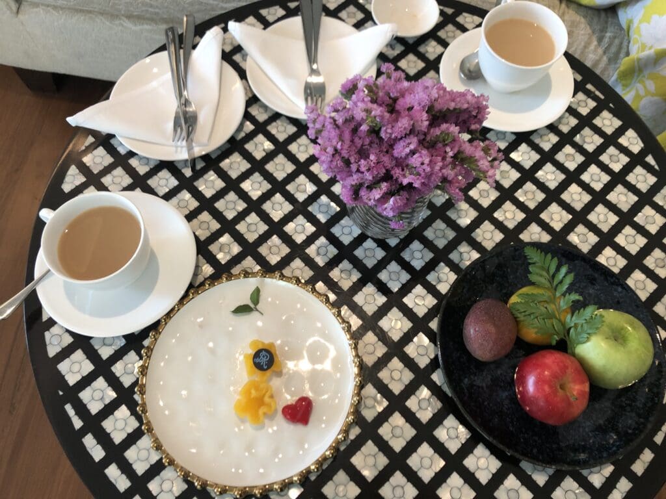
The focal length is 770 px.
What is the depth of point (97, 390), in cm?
77.8
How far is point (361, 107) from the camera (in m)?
0.67
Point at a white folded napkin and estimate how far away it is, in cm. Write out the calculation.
Location: (295, 57)
Edge pixels: (250, 56), (376, 56)
Span in pixels = 376 − 250 = 126 px
Real span ≈ 14.8 cm
Depth = focal length × real span ÷ span in pixels = 770 × 14.8 ÷ 126 = 90.4 cm
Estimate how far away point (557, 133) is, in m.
0.91
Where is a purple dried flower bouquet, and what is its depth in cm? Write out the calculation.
Location: (401, 141)
Edge pixels: (308, 136), (496, 145)
Span in pixels = √((496 − 308)² + (145 − 136)²) = 188 px
Real span ≈ 16.7 cm
Depth = focal length × real span ÷ span in pixels = 770 × 16.7 ÷ 188 = 68.4 cm
